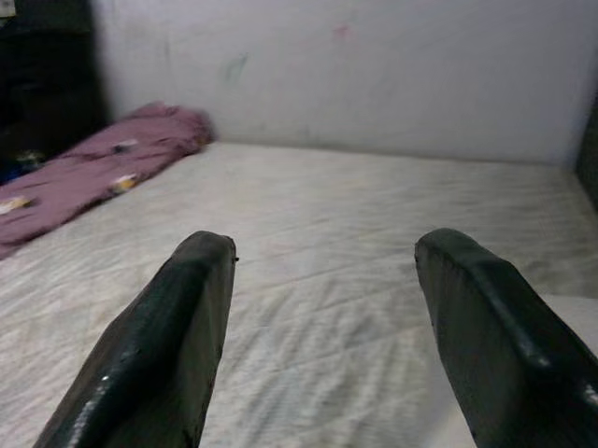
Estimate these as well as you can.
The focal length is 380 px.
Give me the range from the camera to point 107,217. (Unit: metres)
1.033 meters
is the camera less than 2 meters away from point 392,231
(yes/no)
yes
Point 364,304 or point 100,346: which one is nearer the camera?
point 100,346
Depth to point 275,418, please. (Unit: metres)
0.487 meters
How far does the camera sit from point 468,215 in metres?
0.879 meters
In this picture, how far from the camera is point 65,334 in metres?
0.652 meters
